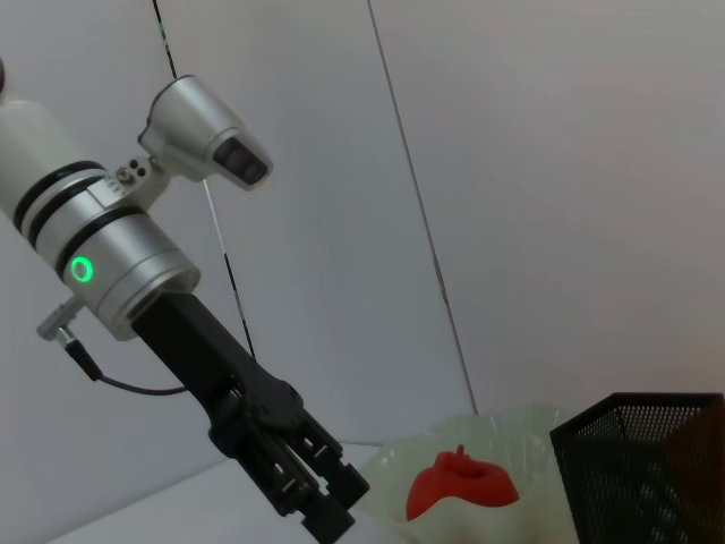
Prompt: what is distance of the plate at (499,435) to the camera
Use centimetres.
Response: About 64.7 centimetres.

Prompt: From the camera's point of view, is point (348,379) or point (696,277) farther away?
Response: Point (348,379).

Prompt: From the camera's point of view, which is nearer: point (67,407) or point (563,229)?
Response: Point (563,229).

